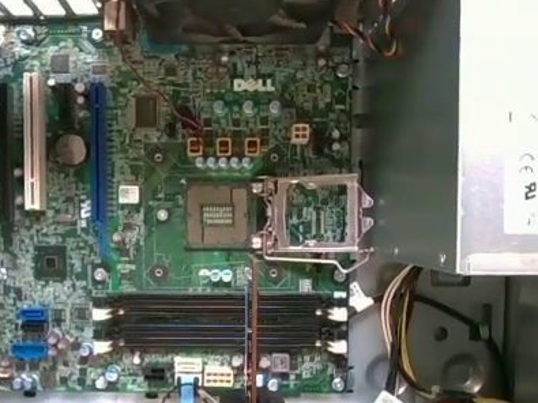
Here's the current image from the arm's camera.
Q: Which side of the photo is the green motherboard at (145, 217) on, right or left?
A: left
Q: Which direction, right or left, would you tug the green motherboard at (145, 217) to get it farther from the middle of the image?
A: left
